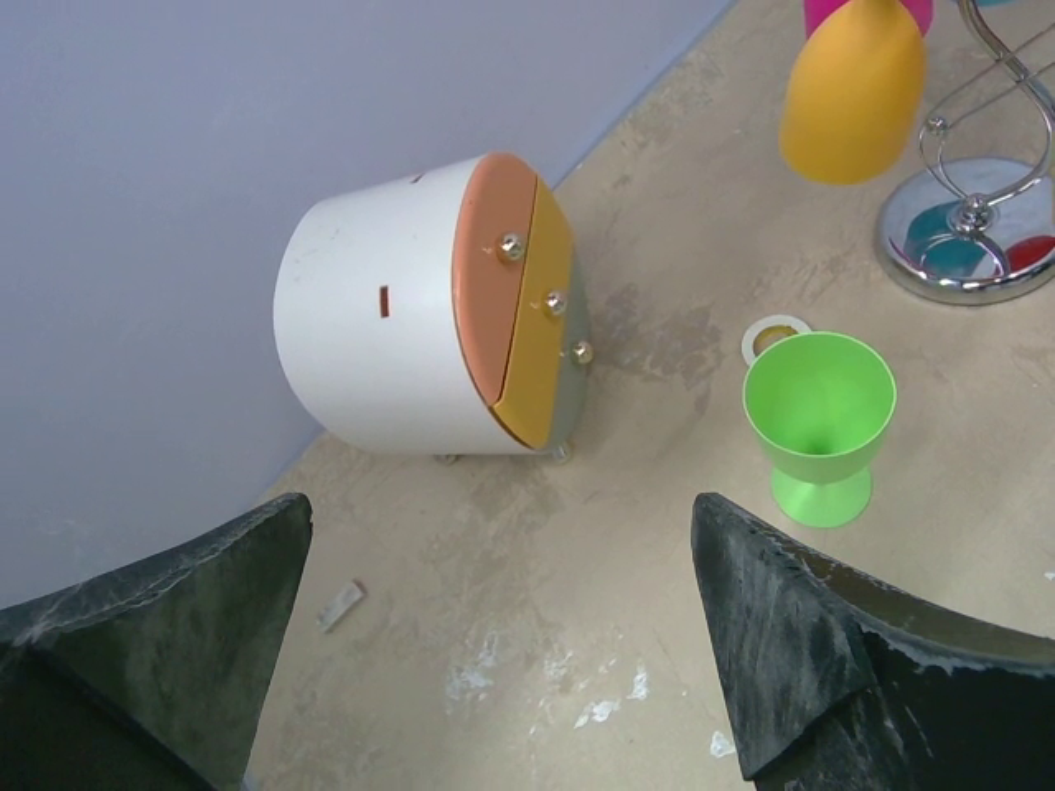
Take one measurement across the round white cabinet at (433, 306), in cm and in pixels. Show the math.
Real size: about 22.3 cm
Edge pixels: (433, 170), (433, 454)
Size in pixels = 454 - 170 = 284 px
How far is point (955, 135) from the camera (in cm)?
60.3
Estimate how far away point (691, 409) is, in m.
0.585
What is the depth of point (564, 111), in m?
0.757
